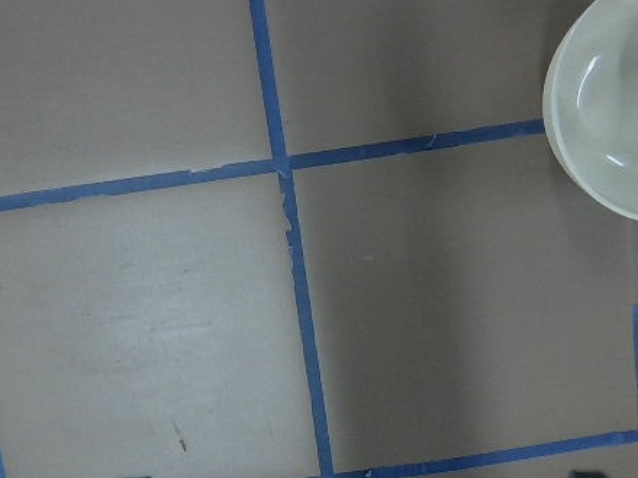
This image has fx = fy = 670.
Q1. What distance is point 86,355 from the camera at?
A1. 47.8 cm.

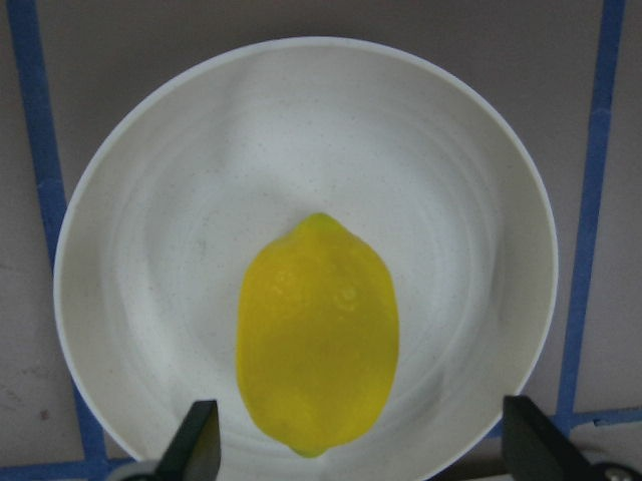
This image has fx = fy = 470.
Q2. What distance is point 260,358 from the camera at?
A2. 15.7 cm.

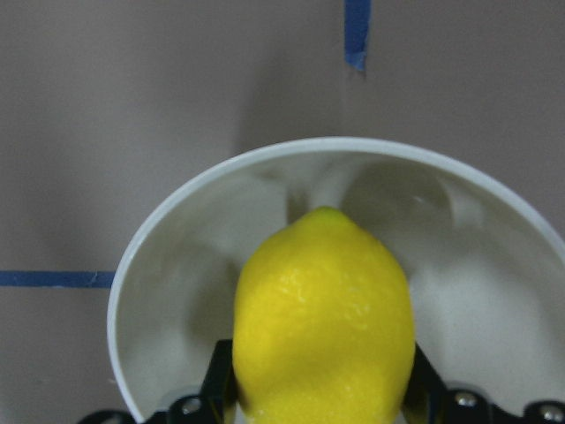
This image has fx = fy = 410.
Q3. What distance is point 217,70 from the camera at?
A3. 17.1 cm.

